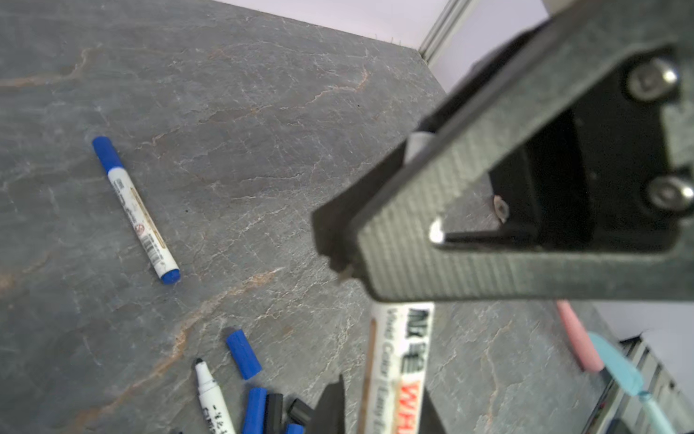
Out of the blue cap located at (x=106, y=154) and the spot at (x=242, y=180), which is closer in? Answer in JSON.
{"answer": "blue cap located at (x=106, y=154)"}
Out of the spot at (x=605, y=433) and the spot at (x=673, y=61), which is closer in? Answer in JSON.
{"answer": "spot at (x=673, y=61)"}
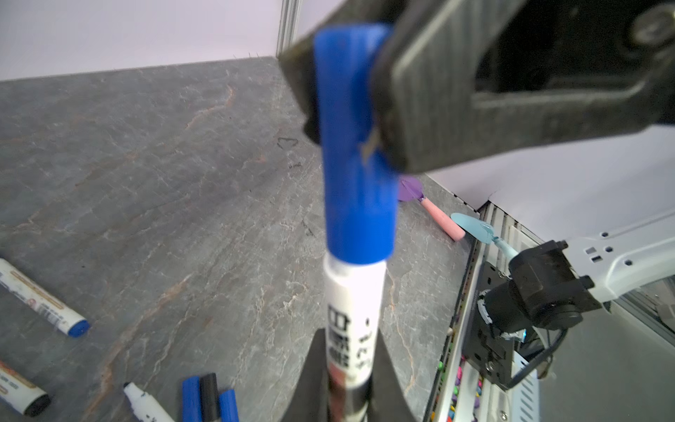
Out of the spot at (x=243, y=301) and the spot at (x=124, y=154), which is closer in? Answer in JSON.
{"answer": "spot at (x=243, y=301)"}
